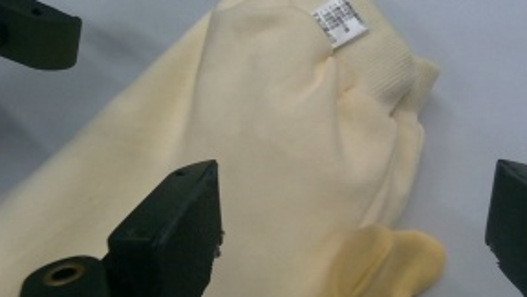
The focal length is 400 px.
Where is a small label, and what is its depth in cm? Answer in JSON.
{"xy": [335, 15], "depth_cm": 15.5}
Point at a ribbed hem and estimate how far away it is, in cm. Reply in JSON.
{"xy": [376, 55], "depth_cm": 15.1}
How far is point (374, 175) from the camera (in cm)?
13.5
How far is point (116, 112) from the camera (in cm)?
18.7
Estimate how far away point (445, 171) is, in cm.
17.4
